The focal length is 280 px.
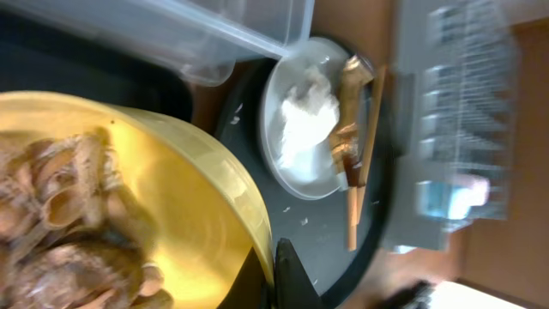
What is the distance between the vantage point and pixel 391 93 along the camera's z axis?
1.607 feet

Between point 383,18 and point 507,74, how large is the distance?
0.541m

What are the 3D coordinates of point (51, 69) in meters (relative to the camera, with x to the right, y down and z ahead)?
(-0.146, -0.056, 0.180)

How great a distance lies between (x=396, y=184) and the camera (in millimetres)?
487

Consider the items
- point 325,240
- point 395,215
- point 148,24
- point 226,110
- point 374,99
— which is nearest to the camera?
point 148,24

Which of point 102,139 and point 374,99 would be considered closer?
point 102,139

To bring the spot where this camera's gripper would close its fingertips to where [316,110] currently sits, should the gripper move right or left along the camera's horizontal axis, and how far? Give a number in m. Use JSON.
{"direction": "right", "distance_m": 0.047}

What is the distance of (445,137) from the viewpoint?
0.442 meters

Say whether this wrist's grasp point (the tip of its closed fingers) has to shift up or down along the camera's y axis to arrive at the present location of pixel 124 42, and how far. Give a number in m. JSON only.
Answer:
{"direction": "up", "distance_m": 0.111}

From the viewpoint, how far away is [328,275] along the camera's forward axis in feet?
1.292

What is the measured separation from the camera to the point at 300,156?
0.338 meters

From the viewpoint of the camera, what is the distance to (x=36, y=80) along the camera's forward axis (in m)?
0.176

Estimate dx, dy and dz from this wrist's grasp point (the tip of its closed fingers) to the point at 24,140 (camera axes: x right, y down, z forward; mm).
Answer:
(-95, -39, 10)

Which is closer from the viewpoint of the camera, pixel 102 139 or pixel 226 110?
pixel 102 139

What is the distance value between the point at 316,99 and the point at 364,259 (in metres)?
0.276

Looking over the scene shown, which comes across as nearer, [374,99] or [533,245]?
[374,99]

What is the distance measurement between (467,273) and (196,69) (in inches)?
40.30

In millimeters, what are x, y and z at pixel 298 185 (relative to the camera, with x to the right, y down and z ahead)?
(28, 36, 331)

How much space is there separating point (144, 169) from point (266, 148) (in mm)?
165

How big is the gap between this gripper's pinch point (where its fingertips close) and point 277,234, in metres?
0.235

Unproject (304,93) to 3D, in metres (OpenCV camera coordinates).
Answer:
(0.033, -0.071, 0.319)

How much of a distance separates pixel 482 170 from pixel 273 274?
873mm

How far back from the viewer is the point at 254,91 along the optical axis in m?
0.282

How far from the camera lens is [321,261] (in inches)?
15.01

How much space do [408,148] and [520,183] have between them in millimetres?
530

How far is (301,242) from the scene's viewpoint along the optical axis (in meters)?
0.352

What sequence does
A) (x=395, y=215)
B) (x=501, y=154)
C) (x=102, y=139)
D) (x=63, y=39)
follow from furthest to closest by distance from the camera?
(x=501, y=154), (x=395, y=215), (x=63, y=39), (x=102, y=139)
